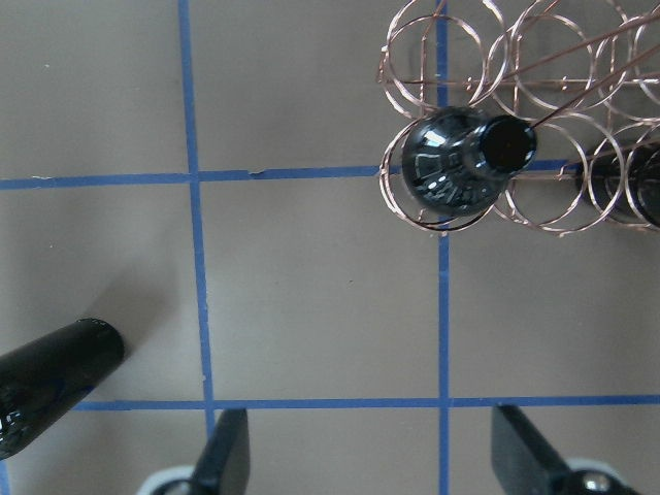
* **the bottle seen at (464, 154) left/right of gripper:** right
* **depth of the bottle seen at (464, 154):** 22.8 centimeters
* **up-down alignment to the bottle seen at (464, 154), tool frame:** up 9.7 centimeters
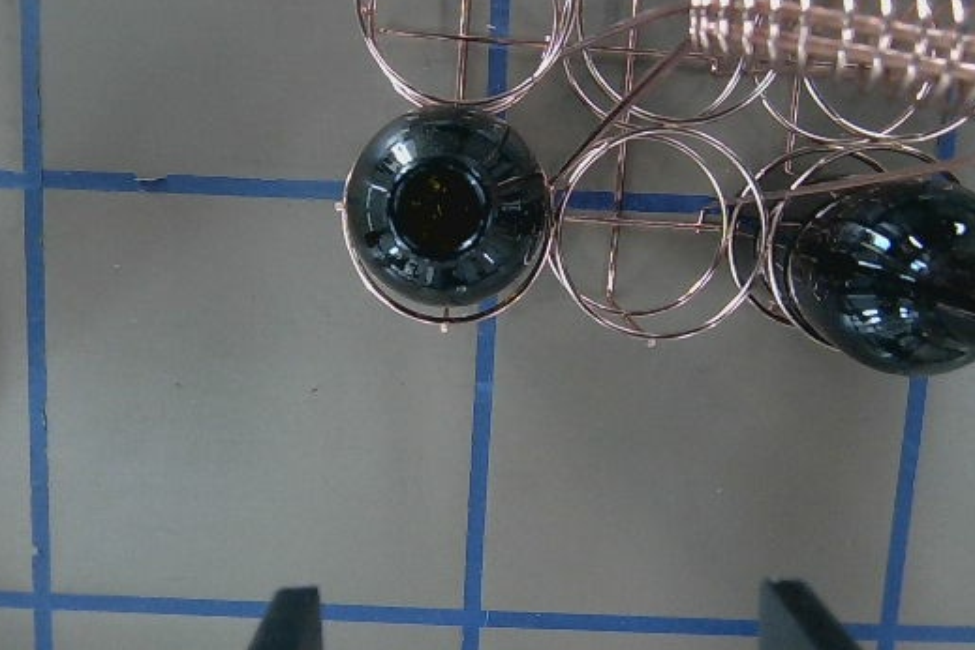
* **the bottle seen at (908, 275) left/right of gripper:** right
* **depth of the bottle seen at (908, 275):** 28.8 centimeters
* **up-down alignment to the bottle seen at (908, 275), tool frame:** up 5.3 centimeters
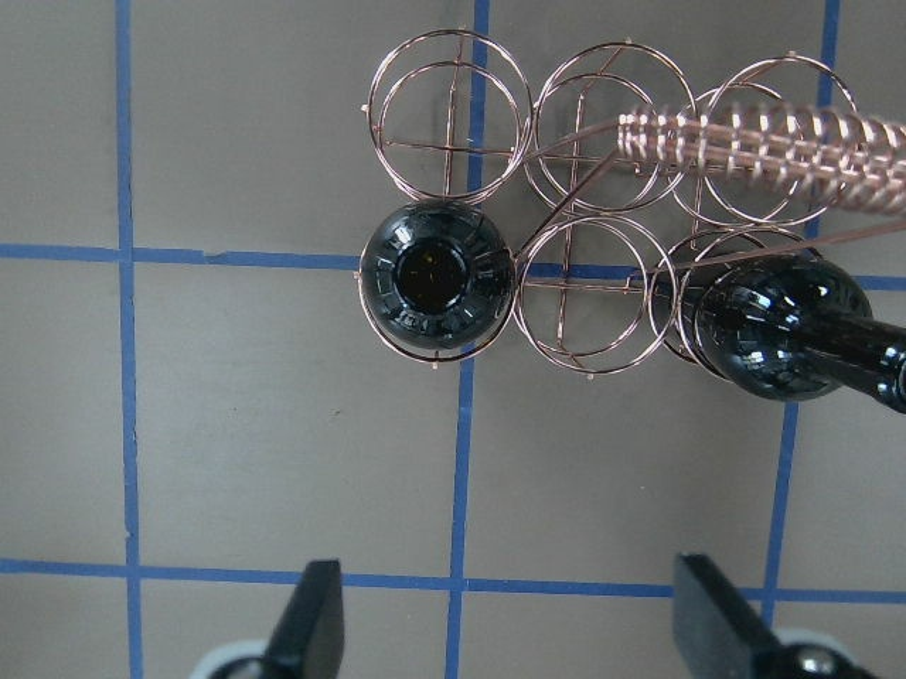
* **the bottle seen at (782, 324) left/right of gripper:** right
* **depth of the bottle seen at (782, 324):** 28.9 centimeters
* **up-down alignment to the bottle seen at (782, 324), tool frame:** up 5.3 centimeters
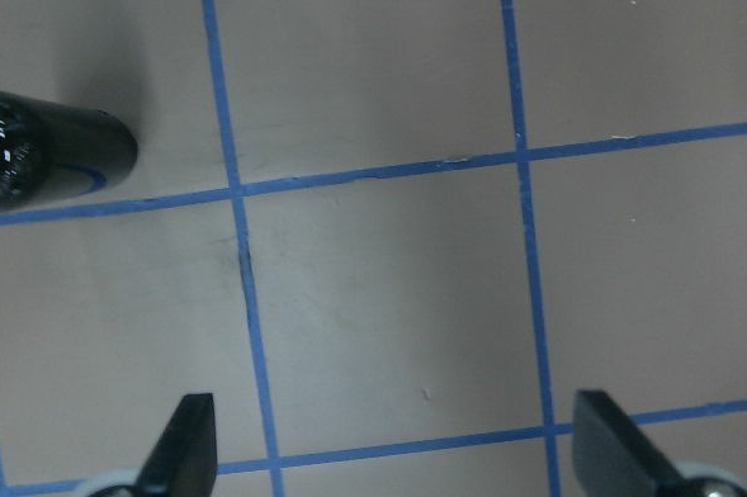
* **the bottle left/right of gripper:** left
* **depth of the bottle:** 32.5 centimeters
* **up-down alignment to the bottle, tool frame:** up 6.4 centimeters
